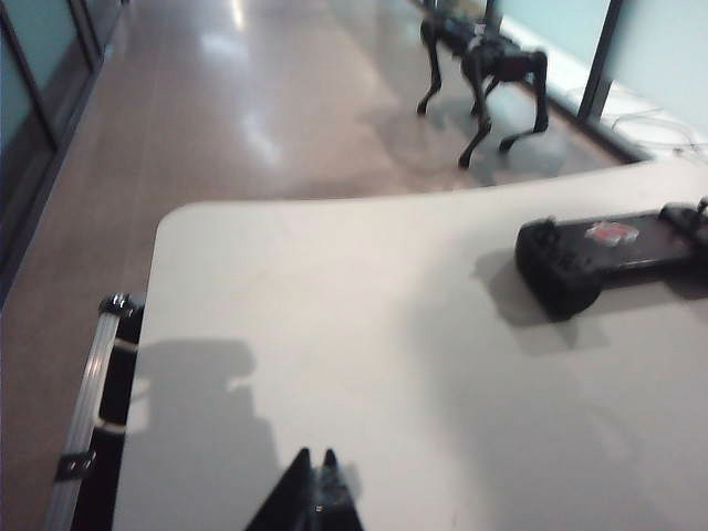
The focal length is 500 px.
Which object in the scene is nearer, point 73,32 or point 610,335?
point 610,335

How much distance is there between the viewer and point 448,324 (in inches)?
17.93

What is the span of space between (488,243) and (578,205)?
14.1 centimetres

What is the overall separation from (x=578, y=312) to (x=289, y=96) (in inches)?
94.89

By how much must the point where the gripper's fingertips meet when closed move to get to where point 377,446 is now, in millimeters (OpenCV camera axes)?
(20, 92, 269)

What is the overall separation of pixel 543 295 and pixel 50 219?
1846 millimetres

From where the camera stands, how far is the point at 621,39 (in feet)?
6.611

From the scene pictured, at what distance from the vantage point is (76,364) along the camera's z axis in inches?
51.05

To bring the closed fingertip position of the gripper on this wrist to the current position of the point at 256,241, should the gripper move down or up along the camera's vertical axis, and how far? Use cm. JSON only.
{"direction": "up", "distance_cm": 6.5}

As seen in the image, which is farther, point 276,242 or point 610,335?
point 276,242

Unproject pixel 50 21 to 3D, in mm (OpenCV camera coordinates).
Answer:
(-1350, -1058, 2162)

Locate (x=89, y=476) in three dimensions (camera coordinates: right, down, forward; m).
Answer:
(-0.198, 0.151, 0.364)

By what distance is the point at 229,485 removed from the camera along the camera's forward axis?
0.342 metres

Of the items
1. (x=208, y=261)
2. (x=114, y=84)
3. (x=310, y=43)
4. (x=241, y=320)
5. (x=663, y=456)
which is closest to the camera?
(x=663, y=456)

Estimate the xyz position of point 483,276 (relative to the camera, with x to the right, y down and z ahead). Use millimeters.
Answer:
(121, 9, 505)

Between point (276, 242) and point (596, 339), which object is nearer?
point (596, 339)

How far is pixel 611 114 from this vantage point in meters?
2.309

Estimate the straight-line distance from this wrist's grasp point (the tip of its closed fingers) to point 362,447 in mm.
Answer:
284

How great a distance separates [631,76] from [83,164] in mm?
2238

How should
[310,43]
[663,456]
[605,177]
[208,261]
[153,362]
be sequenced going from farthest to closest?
[310,43] > [605,177] > [208,261] > [153,362] > [663,456]

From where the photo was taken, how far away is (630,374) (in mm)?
414

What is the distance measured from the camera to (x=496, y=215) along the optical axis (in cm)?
58.6

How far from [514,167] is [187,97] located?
1677 mm

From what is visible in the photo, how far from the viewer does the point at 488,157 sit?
2130 millimetres

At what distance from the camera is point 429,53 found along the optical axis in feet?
7.226

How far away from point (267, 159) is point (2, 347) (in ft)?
3.797

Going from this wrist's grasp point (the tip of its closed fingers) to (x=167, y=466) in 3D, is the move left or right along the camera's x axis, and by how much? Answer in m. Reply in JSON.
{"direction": "left", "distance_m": 0.128}
